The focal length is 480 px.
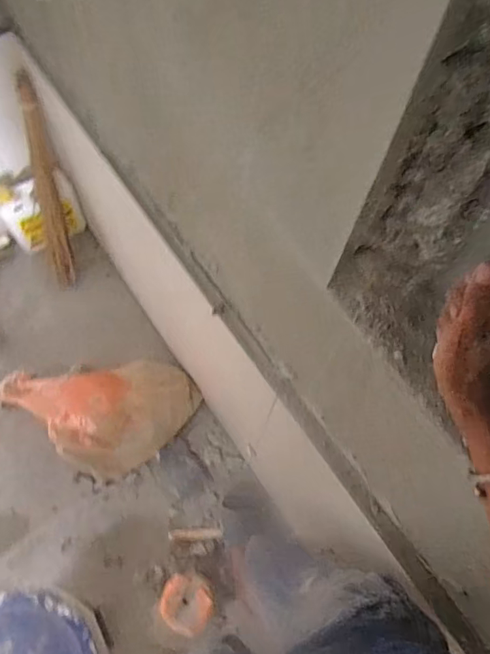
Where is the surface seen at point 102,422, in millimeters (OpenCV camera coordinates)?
(-340, 226, 1138)

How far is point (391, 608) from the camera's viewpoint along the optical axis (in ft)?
1.695

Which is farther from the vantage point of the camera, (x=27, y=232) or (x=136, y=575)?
(x=27, y=232)

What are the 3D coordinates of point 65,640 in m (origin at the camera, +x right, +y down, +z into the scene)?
(-0.312, 0.543, 0.829)

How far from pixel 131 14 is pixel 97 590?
3.849ft

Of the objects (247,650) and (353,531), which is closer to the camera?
(353,531)

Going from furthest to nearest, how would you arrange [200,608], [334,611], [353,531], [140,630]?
[140,630]
[200,608]
[353,531]
[334,611]

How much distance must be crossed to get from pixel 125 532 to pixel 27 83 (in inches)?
45.51

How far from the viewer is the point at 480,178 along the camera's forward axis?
1.175 feet

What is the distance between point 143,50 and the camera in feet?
1.973

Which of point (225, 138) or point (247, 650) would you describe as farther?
point (247, 650)

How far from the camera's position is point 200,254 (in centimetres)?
82.8

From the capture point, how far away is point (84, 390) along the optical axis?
1.070 m

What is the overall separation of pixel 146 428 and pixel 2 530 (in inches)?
17.51

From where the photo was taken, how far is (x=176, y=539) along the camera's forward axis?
120.1 cm

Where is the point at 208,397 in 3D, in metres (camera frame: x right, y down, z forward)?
(-0.100, 0.195, 1.325)

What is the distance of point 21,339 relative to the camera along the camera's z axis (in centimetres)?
149.8

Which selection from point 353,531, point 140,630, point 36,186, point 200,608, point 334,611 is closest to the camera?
point 334,611

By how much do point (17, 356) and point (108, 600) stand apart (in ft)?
2.495

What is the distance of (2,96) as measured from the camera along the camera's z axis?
1.241 m

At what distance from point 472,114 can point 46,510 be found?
128.5 centimetres

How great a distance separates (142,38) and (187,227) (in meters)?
0.287

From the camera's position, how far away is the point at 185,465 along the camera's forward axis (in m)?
1.273
